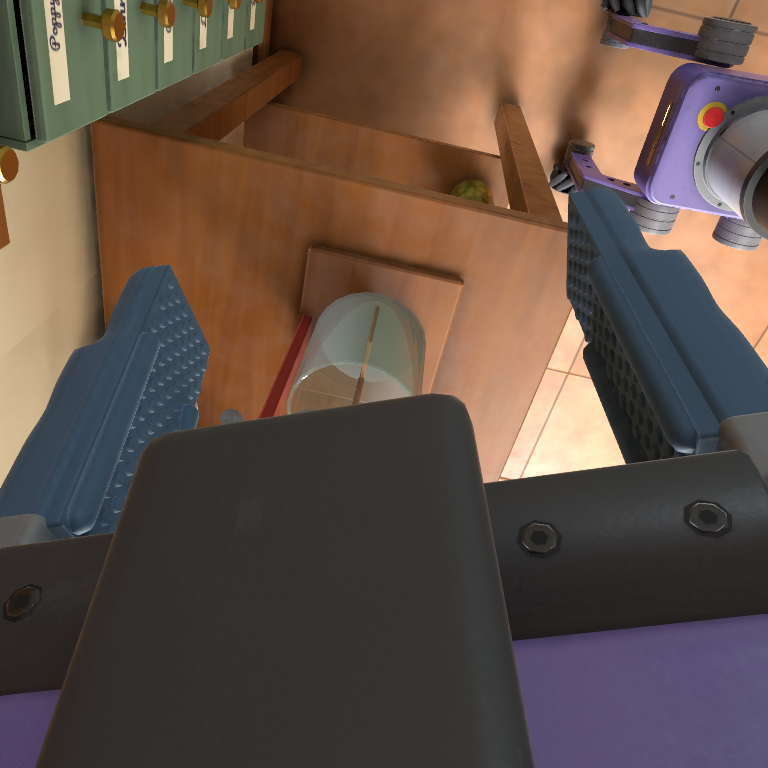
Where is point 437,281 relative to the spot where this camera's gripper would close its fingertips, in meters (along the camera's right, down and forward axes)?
(0.070, -0.102, 0.625)

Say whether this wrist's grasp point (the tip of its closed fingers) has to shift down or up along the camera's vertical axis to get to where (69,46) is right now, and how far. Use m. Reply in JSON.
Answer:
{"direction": "up", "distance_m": 0.173}

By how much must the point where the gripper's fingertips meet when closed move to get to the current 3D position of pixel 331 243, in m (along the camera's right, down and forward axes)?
(-0.063, -0.149, 0.626)

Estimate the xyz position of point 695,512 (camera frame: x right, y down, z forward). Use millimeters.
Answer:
(33, 14, 67)

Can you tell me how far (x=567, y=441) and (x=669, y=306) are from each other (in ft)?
6.513

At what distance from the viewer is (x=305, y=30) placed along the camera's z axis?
1.414 meters

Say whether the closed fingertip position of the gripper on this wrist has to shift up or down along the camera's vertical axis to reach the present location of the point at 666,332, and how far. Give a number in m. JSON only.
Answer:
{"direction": "down", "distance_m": 0.018}

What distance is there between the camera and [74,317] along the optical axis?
32.63 inches

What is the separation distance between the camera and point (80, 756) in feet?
0.127

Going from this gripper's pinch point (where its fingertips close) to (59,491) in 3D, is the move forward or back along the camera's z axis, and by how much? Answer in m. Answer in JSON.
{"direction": "back", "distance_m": 0.055}

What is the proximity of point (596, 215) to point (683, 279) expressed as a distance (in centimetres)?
2.9

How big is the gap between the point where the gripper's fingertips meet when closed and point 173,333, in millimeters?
50

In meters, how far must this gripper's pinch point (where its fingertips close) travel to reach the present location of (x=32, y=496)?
0.089

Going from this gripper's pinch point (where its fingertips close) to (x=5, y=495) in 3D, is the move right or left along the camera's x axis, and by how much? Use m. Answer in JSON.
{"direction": "left", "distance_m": 0.059}

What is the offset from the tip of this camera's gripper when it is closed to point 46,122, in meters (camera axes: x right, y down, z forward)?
(-0.194, -0.126, 0.208)

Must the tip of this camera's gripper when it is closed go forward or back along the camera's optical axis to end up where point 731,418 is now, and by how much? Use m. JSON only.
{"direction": "back", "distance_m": 0.070}

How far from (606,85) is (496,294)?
35.81 inches

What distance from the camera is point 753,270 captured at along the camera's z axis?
1625 mm

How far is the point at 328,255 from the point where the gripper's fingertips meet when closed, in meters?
0.638

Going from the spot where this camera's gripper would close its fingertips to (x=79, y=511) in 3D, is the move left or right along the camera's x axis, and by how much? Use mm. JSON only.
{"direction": "left", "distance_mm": 45}
